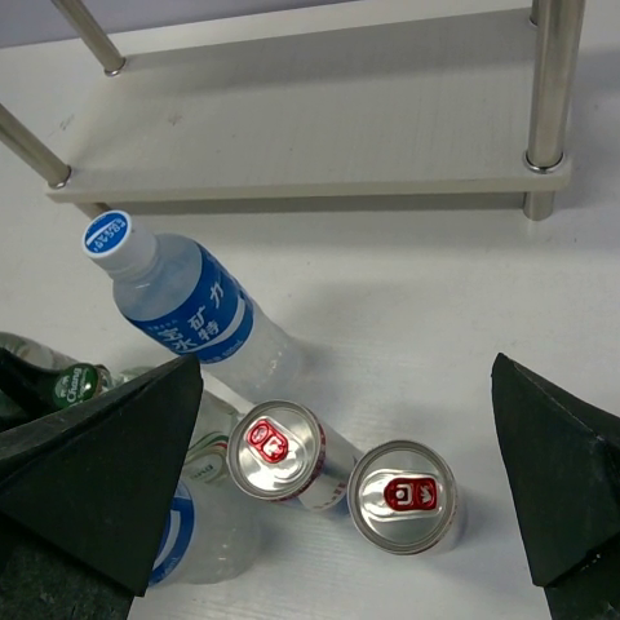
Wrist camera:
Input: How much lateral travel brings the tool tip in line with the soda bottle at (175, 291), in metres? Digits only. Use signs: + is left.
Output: 0.099
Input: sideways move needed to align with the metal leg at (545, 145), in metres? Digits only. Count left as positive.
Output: -0.135
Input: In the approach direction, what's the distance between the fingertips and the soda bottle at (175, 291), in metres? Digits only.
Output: 0.105
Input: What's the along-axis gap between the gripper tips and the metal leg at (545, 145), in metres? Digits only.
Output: 0.241
